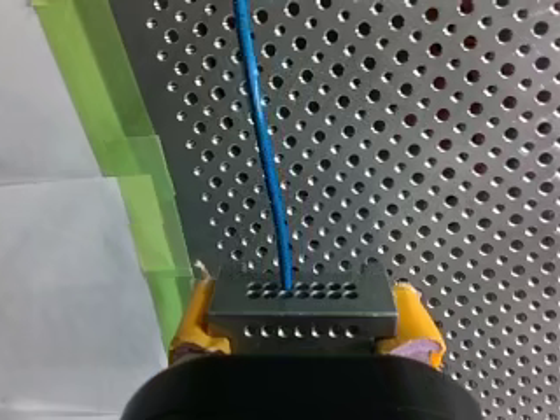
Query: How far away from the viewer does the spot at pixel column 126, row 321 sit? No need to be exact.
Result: 46 cm.
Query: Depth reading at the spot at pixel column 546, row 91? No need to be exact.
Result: 32 cm.
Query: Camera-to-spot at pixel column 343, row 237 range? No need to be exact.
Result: 38 cm.
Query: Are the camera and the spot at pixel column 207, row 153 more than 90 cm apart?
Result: No.
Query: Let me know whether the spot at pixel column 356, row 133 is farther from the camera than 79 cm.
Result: No.
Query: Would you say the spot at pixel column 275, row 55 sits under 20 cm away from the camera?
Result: No.
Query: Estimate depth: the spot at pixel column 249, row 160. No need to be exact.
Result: 37 cm.
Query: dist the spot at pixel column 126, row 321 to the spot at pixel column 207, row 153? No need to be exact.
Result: 18 cm.
